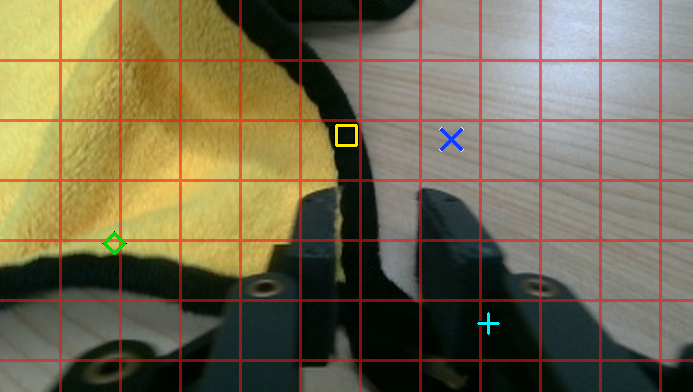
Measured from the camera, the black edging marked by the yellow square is 11.6 cm away.
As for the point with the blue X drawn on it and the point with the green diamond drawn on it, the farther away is the point with the blue X drawn on it.
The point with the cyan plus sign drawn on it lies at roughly 7.1 cm from the camera.
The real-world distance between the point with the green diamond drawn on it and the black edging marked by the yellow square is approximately 6.6 cm.
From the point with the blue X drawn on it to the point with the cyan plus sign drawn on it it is 7.5 cm.
